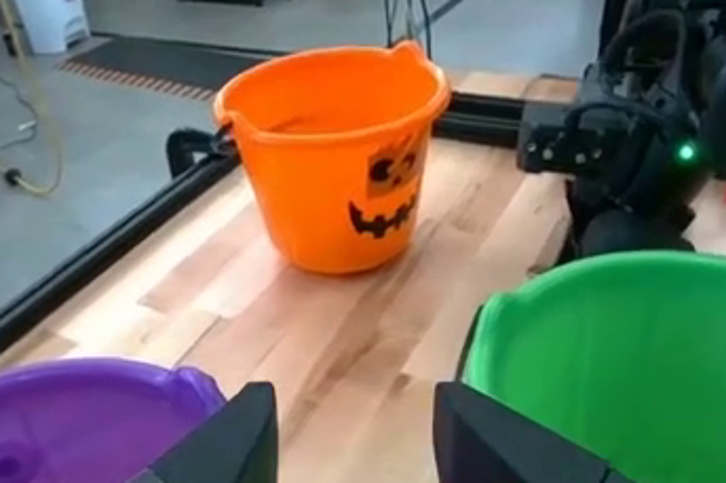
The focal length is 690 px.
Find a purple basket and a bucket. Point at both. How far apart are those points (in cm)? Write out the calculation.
Purple basket: pixel (32, 441), depth ≈ 29.4 cm
Bucket: pixel (328, 112), depth ≈ 56.6 cm
Gap in the image plane ≈ 25.5 cm
Depth gap = 56.6 - 29.4 = 27.2 cm
Distance = √(gap in the image plane² + depth gap²) = √(25.5² + 27.2²) = 37.3 cm
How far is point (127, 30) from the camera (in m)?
4.039
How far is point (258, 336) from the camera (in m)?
0.488
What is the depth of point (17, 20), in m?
3.928
